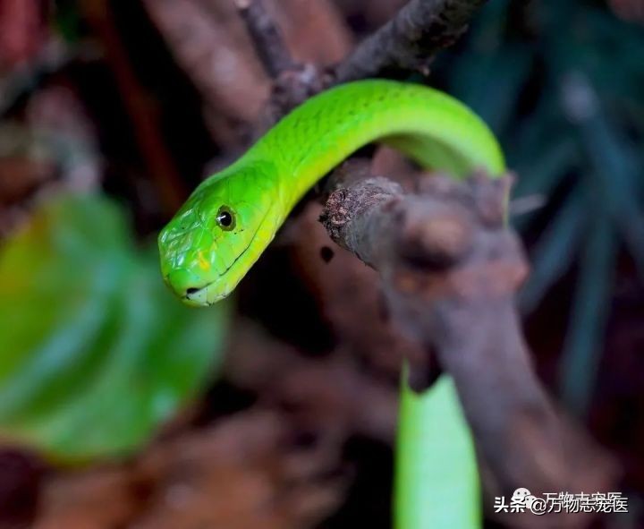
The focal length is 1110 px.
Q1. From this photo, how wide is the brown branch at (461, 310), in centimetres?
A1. 3.5cm

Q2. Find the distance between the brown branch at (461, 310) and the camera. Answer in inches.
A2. 11.5in

